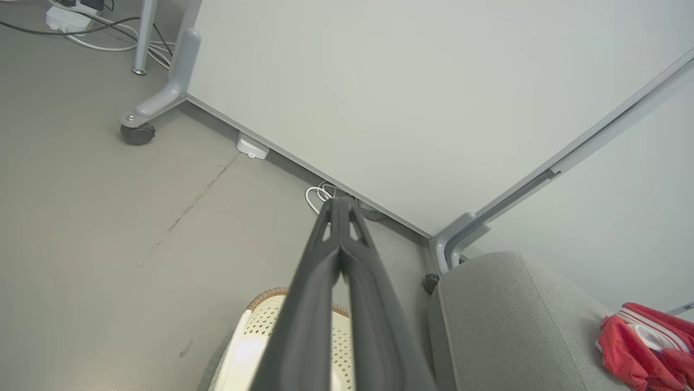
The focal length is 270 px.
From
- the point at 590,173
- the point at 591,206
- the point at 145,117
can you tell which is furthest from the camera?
the point at 591,206

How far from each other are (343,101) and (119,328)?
25.04 inches

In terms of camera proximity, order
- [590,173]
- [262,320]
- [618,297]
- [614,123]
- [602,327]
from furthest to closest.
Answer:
[618,297], [590,173], [614,123], [602,327], [262,320]

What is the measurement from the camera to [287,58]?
0.64 m

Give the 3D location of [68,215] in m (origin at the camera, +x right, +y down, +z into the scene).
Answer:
(-0.485, 0.049, 0.439)

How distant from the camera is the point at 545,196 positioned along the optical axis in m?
0.81

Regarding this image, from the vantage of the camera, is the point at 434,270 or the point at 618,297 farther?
the point at 618,297

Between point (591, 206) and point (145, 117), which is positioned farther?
point (591, 206)

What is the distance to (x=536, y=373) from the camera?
0.42 m

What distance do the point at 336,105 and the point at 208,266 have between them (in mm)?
487

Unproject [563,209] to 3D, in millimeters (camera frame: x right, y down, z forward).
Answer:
(701, 72, 837)

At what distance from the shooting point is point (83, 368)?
13.07 inches

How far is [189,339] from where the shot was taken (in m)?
0.43

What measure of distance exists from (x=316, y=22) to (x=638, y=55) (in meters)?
0.74

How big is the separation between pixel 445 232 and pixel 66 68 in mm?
1203

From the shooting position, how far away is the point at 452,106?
68.0 cm

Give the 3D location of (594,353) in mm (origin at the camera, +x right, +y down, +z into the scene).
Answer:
(425, 285, 426)

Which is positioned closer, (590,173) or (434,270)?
(590,173)

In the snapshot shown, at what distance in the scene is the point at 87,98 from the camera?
24.01 inches

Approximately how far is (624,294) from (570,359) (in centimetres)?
104.8

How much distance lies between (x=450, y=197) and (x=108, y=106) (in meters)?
0.98

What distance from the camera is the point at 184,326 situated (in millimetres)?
435

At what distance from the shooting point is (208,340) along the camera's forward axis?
0.44 meters
